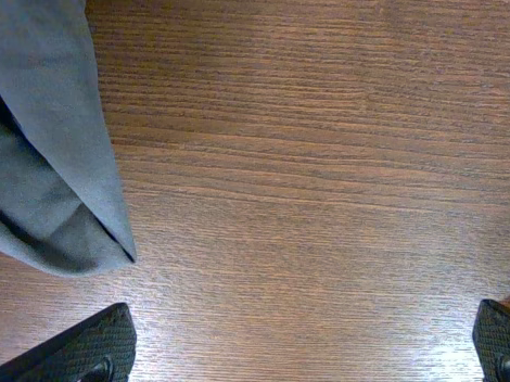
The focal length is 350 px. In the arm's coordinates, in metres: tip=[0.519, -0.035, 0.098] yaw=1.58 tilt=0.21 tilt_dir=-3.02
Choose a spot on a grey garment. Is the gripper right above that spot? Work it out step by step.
Grey garment: pixel (24, 163)
Spot straight below the gripper: (310, 212)
Gap right in the picture ≈ -0.103 m
Gap up in the picture ≈ 0.036 m
Picture right, in the arm's axes = (cos(yaw), sin(yaw)) = (cos(1.58), sin(1.58)) = (-0.009, 1.000)
Picture up, in the arm's axes = (-sin(yaw), cos(yaw)) = (-1.000, -0.009)
Move = gap right × picture right + gap up × picture up = -0.103 × (-0.009, 1.000) + 0.036 × (-1.000, -0.009) = (-0.035, -0.103) m
New position = tip + move = (0.519, -0.035) + (-0.035, -0.103) = (0.484, -0.138) m
Length of the move = √((-0.035)² + (-0.103)²) = 0.109 m
Lined up (within 0.02 m)? 0.109 ≥ 0.02, so no
